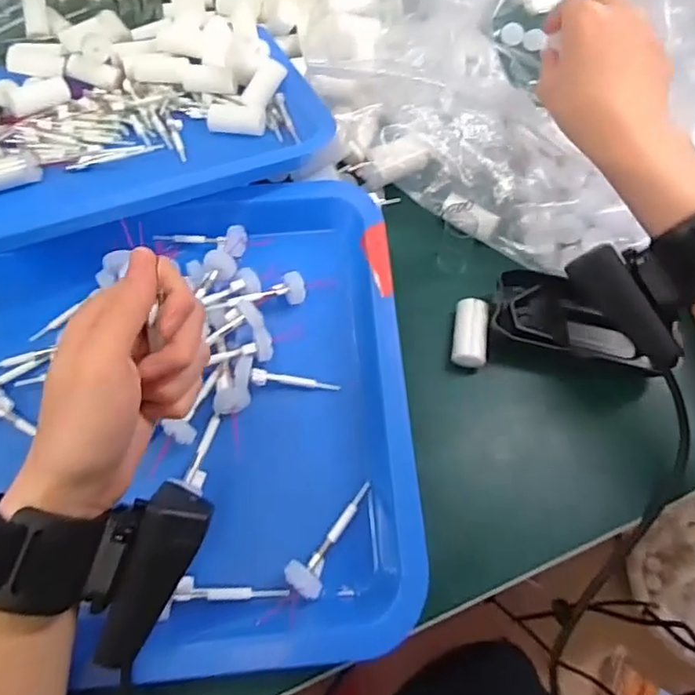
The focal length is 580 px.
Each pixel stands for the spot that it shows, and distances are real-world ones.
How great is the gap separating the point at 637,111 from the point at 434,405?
210 millimetres

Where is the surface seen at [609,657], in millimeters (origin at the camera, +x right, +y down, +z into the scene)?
(382, 431, 975)

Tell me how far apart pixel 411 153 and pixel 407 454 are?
210 mm

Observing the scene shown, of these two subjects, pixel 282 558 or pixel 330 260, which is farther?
pixel 330 260

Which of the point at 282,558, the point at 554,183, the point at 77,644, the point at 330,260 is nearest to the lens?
the point at 77,644

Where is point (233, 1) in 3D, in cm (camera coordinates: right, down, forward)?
(-11.0, -33.3, 49.3)

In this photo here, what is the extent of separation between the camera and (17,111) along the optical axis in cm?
39.6

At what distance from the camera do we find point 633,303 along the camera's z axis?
32.0cm

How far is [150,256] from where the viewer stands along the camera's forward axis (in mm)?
258

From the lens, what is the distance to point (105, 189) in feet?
1.24

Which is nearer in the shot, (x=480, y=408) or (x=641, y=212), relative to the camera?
(x=641, y=212)

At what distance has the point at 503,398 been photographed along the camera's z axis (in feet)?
1.27

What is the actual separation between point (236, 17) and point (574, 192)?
322 mm

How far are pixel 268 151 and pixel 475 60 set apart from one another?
20.8cm

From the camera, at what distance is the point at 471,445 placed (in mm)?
382

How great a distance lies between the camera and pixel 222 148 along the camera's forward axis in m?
0.40

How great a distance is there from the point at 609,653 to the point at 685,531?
8.33 inches

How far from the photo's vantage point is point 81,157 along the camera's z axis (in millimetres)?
388

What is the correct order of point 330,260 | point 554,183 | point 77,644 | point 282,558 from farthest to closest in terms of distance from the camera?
point 554,183, point 330,260, point 282,558, point 77,644

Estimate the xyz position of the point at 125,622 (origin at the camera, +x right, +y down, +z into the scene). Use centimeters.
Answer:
(-9.8, 11.4, 28.4)

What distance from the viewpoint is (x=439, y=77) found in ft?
1.52

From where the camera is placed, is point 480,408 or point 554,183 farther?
point 554,183

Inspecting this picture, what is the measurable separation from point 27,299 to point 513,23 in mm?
480
